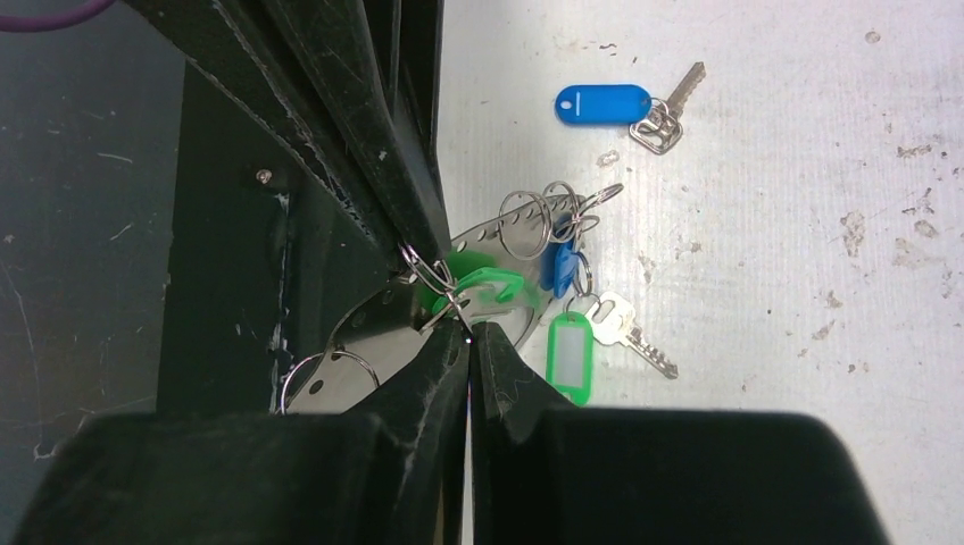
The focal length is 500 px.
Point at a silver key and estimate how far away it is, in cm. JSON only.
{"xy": [614, 326], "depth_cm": 24.9}
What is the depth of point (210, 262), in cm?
27.9
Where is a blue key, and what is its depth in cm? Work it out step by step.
Pixel: (590, 105)
Edge pixels: (555, 104), (651, 104)
Apparent size = 651 - 555 = 96 px
True size: about 5.0 cm
Depth = focal length * true size / apparent size = 500 * 5.0 / 96 = 26.0 cm
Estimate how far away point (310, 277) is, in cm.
27.1
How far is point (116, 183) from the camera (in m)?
0.291
